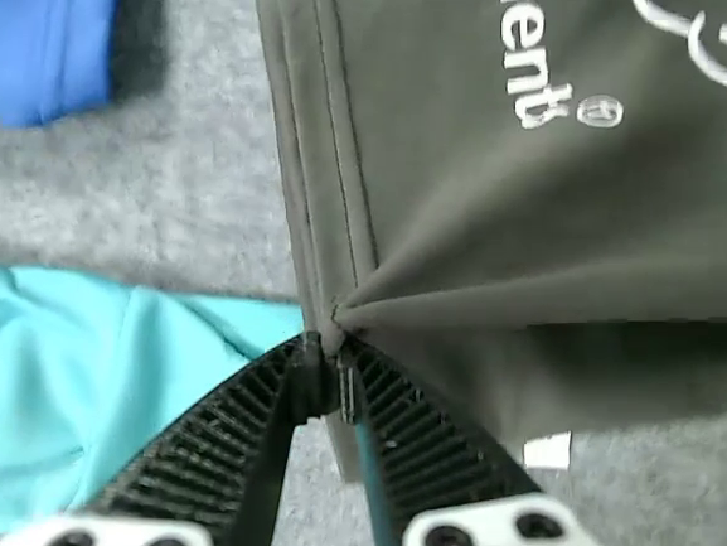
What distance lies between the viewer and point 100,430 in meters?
0.17

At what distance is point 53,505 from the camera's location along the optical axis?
0.590 ft

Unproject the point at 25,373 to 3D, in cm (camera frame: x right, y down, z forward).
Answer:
(-10.7, 3.2, 18.1)

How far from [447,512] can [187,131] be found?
0.499ft

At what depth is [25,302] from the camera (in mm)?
178

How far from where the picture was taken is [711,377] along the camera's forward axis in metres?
0.17

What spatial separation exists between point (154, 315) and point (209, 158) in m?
0.05

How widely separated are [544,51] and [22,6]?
153 mm

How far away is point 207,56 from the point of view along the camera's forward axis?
186 mm

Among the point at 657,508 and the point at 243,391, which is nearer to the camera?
the point at 243,391

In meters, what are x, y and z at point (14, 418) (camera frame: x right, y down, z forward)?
(-0.108, 0.045, 0.177)

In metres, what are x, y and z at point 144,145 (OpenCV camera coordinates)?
(-0.073, -0.042, 0.189)

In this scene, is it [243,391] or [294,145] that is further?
[294,145]

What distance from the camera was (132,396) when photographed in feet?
0.57

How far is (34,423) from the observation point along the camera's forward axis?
7.03 inches

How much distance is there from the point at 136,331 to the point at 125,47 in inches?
3.71

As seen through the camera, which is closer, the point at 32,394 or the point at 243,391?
the point at 243,391

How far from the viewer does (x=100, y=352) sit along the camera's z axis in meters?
0.18

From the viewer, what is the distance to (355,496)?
0.19m

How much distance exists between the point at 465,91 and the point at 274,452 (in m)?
0.12
